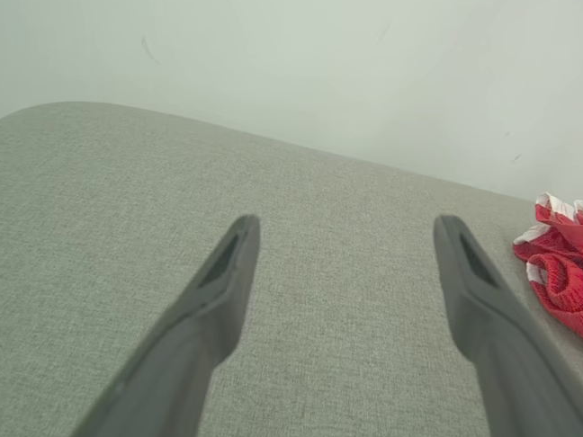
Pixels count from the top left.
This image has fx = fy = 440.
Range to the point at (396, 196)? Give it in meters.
0.428 meters

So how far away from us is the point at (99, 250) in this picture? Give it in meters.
0.299 meters

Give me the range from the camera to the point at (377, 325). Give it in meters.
0.282 meters

